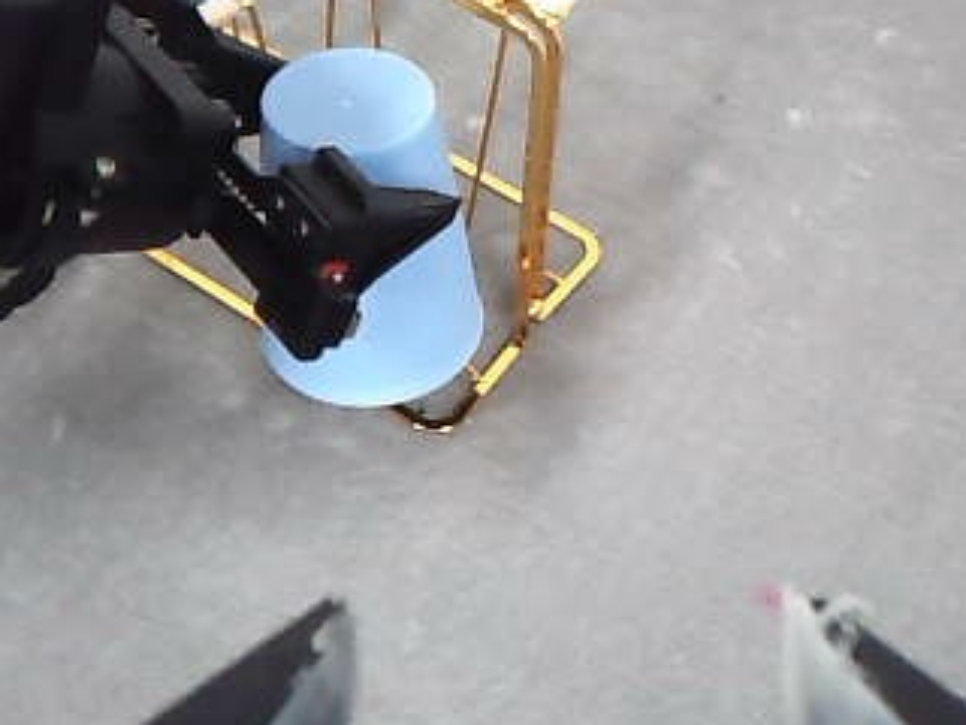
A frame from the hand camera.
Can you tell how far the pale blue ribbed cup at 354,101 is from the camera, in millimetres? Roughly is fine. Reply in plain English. It's roughly 414 mm from the lens.
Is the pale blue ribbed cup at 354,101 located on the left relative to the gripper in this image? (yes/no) yes
